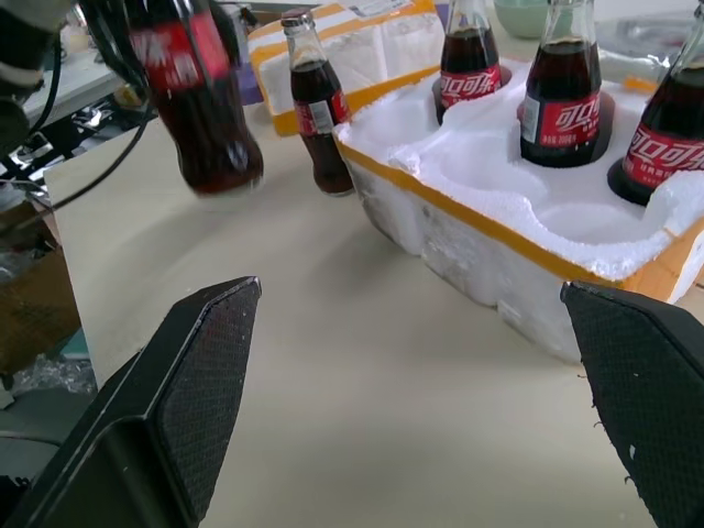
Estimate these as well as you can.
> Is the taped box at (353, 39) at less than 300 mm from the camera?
no
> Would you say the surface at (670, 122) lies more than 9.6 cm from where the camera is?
yes
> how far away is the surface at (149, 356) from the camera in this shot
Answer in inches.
2.6 in
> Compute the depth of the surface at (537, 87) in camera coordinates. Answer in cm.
29.2 cm
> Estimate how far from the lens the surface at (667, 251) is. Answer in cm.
21.0 cm
